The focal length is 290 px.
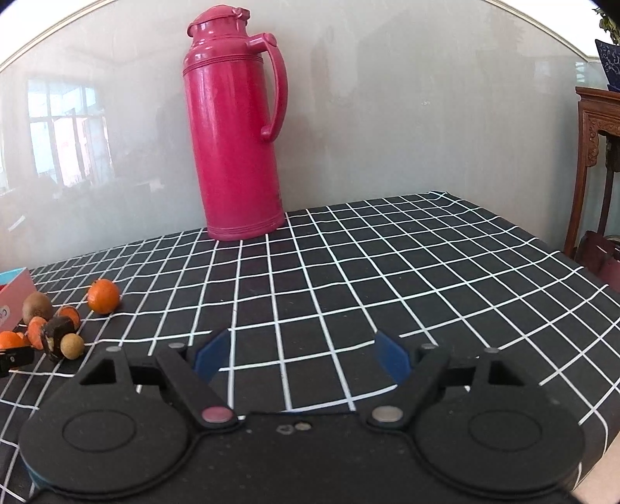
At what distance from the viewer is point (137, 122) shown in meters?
0.42

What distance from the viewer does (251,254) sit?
0.38 metres

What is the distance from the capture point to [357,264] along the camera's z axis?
322mm

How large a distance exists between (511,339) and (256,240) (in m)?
0.35

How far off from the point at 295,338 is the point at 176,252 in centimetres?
27.7

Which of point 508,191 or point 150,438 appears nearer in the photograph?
point 150,438

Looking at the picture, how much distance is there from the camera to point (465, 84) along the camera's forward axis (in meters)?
0.48

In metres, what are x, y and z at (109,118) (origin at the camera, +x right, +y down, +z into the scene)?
(-0.374, -0.278, 0.407)

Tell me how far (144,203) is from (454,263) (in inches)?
20.91

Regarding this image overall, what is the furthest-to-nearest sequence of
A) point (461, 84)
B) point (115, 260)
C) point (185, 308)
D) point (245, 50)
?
point (461, 84)
point (115, 260)
point (245, 50)
point (185, 308)

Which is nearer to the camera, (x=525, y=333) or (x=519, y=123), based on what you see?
(x=525, y=333)

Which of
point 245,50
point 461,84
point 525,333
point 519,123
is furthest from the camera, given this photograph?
point 519,123

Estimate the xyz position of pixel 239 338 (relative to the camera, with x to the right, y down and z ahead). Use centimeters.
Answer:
(-5.4, 6.3, 23.2)

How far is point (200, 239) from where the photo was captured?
45.1 cm

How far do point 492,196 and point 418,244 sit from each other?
44.8 cm

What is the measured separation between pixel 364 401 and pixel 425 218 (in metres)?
0.35

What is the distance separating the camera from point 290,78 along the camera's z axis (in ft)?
1.46

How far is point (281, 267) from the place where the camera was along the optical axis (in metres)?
0.34

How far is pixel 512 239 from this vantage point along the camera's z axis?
33.1 cm

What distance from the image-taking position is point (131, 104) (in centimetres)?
40.7

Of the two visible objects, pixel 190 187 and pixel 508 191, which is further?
pixel 508 191

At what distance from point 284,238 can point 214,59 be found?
0.937 ft

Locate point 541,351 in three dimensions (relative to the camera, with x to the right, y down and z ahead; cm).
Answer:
(18.4, 6.9, 15.9)
